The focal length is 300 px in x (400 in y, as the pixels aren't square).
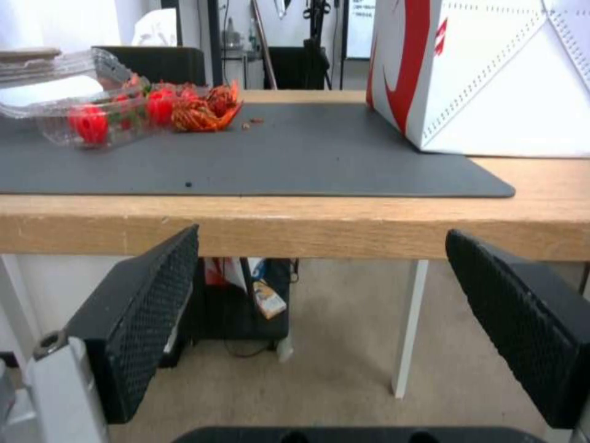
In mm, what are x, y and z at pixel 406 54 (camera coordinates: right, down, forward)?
(117, -136, 321)

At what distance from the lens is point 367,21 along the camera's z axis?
241.1cm

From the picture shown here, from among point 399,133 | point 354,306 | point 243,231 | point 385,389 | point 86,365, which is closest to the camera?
point 86,365

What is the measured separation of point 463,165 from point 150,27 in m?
0.745

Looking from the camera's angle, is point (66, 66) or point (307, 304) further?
point (307, 304)

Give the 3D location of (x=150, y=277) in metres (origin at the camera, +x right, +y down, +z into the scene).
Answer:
(-0.042, 0.012, 0.085)

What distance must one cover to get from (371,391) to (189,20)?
3.966 ft

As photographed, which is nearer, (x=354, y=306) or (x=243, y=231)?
(x=243, y=231)

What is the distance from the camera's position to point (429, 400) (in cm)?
102.7

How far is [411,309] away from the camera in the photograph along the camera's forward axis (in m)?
0.933

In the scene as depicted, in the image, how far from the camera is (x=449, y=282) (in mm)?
1522

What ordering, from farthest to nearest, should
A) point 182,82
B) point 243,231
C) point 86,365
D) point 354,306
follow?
point 354,306 → point 182,82 → point 243,231 → point 86,365

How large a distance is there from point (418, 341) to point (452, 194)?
1.150 metres

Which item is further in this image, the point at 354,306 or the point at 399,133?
the point at 354,306

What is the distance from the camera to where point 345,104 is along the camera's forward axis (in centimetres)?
54.6

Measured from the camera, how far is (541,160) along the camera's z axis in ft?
0.921

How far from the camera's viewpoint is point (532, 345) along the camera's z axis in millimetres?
79

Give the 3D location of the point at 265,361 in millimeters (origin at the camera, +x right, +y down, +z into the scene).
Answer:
(-125, 399, 1150)

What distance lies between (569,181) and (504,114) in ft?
0.230

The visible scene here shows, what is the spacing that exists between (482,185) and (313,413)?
0.918 m

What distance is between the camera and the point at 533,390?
80mm

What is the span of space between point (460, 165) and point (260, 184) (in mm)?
174

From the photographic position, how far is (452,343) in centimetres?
121.9
